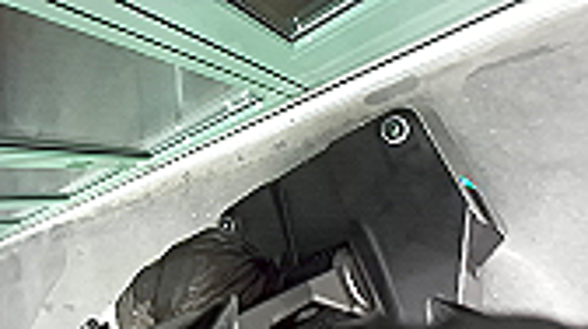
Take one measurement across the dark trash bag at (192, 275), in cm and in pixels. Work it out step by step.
True size: about 24.8 cm
Endpoints: (129, 289), (266, 259)
Size in pixels = sqrt((266 - 129)^2 + (289 - 259)^2) = 140 px
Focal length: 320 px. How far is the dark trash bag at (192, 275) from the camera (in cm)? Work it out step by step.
Distance from the camera = focal length * true size / size in pixels = 320 * 24.8 / 140 = 56.7 cm
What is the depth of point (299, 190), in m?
0.80
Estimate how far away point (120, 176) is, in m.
1.63
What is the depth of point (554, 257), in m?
0.71
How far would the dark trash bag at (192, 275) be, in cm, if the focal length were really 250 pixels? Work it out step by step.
Distance from the camera = focal length * true size / size in pixels = 250 * 24.8 / 140 = 44.3 cm
